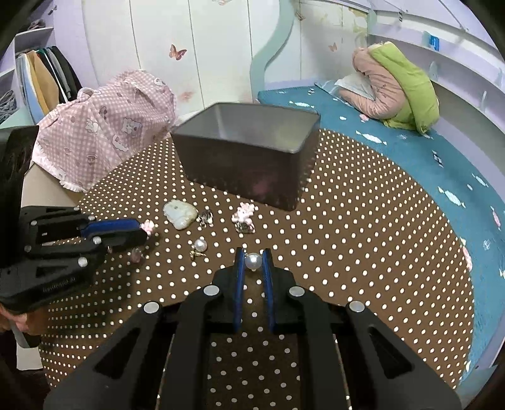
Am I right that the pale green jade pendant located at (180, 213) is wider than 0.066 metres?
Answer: no
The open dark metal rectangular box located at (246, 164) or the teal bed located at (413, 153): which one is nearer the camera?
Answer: the open dark metal rectangular box
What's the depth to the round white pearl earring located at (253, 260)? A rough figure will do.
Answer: about 0.13 metres
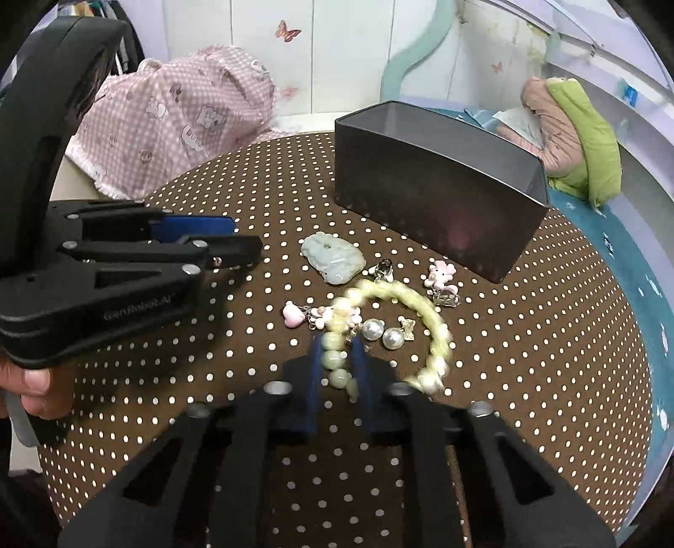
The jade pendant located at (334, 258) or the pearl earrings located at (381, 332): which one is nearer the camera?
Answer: the pearl earrings
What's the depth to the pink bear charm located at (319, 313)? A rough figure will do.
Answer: about 0.14 metres
